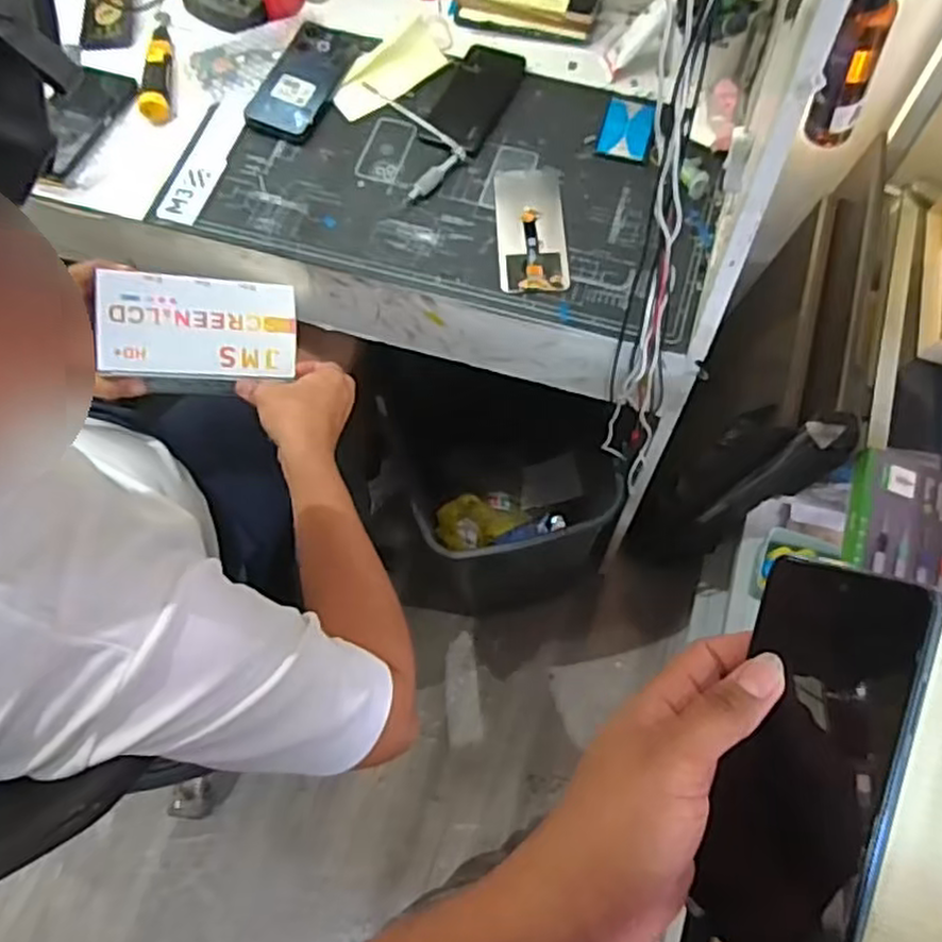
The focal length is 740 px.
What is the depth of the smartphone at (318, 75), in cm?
84.7
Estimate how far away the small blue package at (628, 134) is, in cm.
83.9
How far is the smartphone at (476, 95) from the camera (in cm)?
84.8
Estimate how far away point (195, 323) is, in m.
0.711
